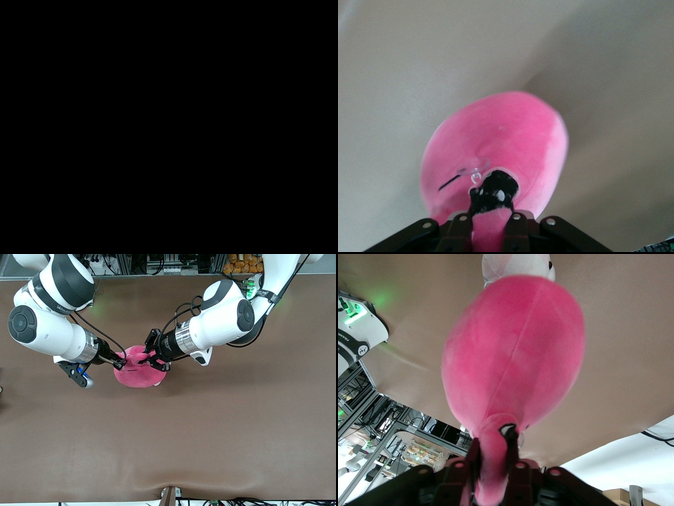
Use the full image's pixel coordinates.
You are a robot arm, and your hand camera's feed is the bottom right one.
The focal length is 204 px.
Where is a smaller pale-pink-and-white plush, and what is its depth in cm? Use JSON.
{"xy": [516, 265], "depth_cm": 24.1}
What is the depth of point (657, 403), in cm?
57.0
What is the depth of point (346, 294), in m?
0.663
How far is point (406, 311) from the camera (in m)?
0.640
